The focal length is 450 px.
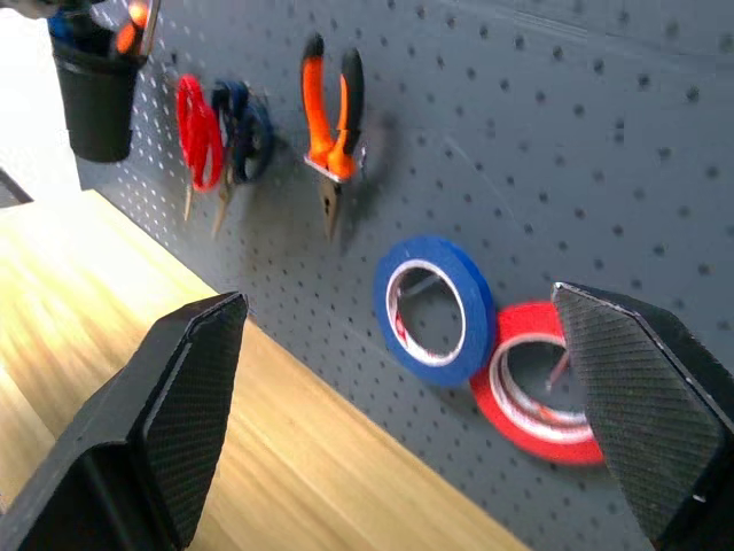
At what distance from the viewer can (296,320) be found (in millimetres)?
521

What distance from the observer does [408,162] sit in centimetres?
34.5

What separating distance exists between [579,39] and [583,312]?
222mm

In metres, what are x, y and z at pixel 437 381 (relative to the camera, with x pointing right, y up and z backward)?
(0.059, -0.084, -0.357)

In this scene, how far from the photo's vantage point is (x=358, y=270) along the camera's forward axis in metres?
0.424

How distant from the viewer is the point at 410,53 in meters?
0.313

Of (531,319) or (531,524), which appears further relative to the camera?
(531,524)

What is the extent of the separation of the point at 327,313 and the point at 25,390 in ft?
0.990

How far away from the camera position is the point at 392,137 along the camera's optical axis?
345 millimetres

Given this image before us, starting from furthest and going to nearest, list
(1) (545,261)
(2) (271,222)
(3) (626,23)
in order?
(2) (271,222), (1) (545,261), (3) (626,23)

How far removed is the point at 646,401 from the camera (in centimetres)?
7.3

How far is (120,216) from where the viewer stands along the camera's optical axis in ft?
2.283

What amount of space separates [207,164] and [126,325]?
227 millimetres

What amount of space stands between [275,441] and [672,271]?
1.176 ft

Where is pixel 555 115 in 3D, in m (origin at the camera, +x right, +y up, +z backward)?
(0.116, 0.096, -0.270)

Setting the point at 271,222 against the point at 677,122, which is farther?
the point at 271,222

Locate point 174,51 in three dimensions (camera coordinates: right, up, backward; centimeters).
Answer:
(-20.2, 24.0, -48.1)

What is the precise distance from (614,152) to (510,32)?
94 mm

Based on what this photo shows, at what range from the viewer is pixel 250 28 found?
401mm

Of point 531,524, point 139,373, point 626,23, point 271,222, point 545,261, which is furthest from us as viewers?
point 271,222

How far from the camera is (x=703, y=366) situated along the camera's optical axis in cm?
6.6

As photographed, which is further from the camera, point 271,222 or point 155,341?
point 271,222

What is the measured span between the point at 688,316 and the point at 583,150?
0.116 metres
